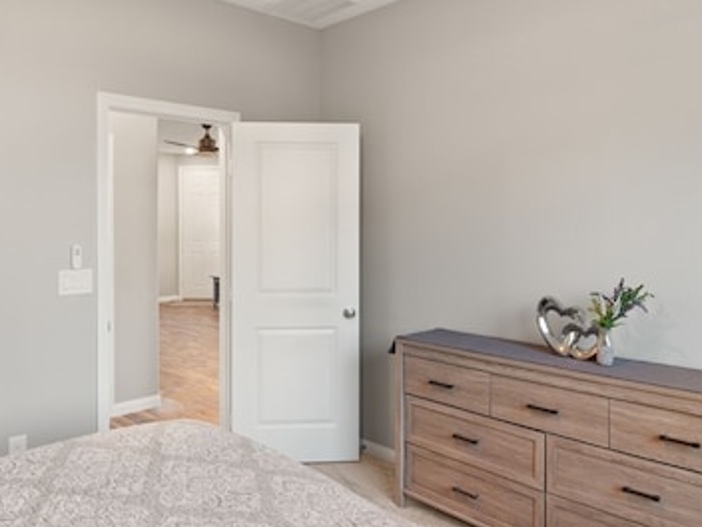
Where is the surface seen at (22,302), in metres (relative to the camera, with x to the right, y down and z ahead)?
(-1.53, 0.18, 2.59)

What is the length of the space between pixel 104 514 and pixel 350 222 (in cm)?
242

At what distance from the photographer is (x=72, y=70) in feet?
8.92

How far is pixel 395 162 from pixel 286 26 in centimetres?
117

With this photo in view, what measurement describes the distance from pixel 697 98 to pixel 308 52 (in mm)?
2298

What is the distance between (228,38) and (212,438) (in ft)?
8.03

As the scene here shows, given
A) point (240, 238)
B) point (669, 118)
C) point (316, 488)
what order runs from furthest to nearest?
point (240, 238), point (669, 118), point (316, 488)

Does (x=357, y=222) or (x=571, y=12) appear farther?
(x=357, y=222)

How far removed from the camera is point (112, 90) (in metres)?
2.88

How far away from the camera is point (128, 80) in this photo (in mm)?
2945

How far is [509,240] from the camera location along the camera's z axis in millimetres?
3130

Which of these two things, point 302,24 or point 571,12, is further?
point 302,24

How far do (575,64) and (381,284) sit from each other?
1.60 metres

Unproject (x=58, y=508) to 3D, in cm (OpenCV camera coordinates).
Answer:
(-73, 61, 142)

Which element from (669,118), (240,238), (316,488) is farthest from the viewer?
(240,238)

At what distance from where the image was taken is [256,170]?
346 cm

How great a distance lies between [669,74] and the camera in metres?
2.61

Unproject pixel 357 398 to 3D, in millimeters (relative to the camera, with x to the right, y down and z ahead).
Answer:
(21, 811, 3689)

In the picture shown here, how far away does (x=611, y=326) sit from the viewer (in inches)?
102

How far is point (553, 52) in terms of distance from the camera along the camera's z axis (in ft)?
9.63

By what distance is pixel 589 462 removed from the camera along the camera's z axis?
8.09 ft

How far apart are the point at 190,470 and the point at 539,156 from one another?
2.21 meters
